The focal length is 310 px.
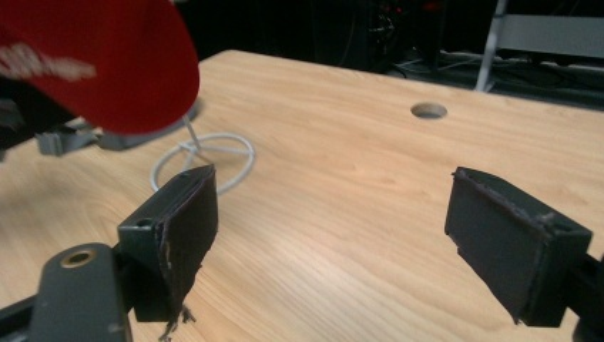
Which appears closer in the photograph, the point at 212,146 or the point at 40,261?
the point at 40,261

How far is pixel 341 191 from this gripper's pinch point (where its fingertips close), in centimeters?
23.4

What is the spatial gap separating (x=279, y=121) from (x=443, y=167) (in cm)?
24.2

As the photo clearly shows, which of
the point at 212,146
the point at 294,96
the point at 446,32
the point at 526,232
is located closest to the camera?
the point at 526,232

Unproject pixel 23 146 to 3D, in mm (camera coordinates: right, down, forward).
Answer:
(-476, -42, 526)

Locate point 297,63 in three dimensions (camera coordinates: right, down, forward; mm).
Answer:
(-9, -230, 662)

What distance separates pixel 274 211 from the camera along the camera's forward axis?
1.092 feet

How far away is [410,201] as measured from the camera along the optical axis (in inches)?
12.57

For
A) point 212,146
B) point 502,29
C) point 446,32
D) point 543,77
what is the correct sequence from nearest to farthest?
1. point 212,146
2. point 502,29
3. point 543,77
4. point 446,32

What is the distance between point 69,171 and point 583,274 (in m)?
0.549

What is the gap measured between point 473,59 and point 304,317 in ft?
7.082

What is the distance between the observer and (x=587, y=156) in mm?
338

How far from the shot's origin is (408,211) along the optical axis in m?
0.310

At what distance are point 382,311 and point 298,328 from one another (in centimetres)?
6.6

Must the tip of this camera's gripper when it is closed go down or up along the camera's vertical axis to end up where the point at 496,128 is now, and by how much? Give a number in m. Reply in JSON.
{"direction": "up", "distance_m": 0.060}

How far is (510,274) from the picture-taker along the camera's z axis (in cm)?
7.1

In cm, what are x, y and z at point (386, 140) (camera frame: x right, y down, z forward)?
(11.2, -4.0, 40.5)

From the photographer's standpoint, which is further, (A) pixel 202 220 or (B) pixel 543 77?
(B) pixel 543 77

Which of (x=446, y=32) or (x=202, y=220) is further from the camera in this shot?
(x=446, y=32)

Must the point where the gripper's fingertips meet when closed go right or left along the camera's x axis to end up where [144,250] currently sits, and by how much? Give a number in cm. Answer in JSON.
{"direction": "left", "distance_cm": 4.1}

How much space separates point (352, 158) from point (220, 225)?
17.6 cm

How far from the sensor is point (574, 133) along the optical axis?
1.214 ft

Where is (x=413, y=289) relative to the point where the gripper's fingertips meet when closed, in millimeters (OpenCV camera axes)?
(81, 89, 134)

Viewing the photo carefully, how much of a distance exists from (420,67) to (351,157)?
1840 millimetres

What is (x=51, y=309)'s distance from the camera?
0.159ft

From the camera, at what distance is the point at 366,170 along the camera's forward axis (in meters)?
0.366

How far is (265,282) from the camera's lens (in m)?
0.268
